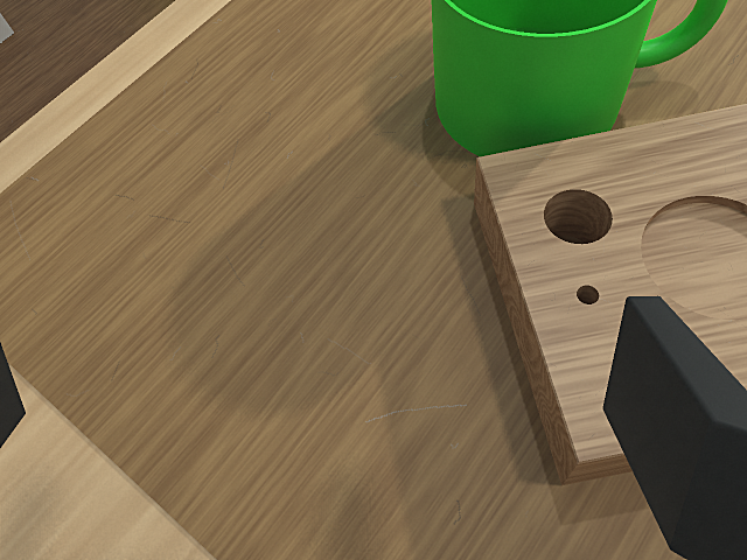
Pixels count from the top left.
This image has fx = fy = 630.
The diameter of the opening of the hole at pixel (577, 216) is 2.1 cm.
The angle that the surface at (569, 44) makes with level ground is 90°.
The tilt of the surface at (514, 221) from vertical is 90°.
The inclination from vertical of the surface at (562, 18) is 1°.
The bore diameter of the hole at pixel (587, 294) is 0.6 cm.
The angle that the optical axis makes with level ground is 60°.
